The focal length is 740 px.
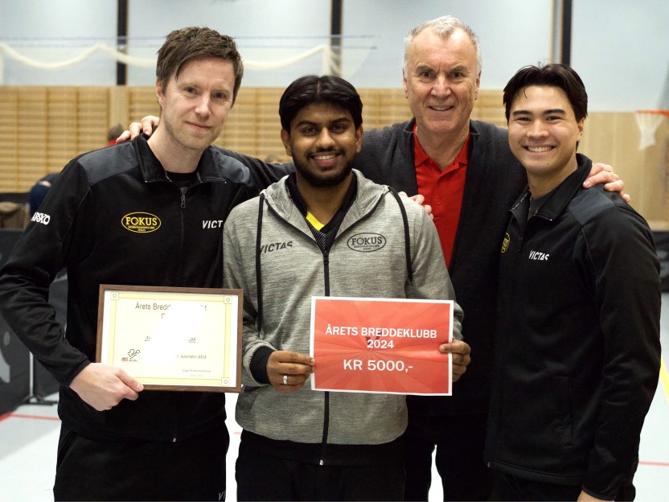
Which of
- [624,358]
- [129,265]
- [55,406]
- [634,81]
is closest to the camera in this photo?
[624,358]

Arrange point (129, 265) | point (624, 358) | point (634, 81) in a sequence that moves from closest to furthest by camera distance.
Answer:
point (624, 358) → point (129, 265) → point (634, 81)

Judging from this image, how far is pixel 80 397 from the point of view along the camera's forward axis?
2.53 m

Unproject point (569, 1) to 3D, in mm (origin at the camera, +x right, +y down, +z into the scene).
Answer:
(4192, -4450, 13194)

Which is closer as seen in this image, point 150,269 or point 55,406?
point 150,269

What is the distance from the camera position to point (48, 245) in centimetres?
244

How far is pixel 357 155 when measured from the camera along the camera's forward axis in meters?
2.97

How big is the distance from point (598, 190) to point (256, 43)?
1149 centimetres

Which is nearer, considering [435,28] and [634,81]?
[435,28]

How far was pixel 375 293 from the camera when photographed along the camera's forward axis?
236cm

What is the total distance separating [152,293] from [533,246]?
124cm

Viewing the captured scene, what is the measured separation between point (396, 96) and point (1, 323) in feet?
28.3

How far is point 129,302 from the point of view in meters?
2.37

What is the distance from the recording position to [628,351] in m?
2.14

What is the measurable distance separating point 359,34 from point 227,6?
8.39 ft

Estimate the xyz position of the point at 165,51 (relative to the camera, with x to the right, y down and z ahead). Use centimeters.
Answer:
(-58, -69, 254)

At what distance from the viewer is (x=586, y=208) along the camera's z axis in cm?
228

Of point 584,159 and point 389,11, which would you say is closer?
point 584,159

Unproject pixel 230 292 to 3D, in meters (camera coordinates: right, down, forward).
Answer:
(-0.33, 0.13, 2.33)

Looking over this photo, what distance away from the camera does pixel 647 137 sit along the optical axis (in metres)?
12.5

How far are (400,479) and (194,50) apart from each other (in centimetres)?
159

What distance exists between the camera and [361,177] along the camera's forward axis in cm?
251

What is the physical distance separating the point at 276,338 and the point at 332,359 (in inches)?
8.8
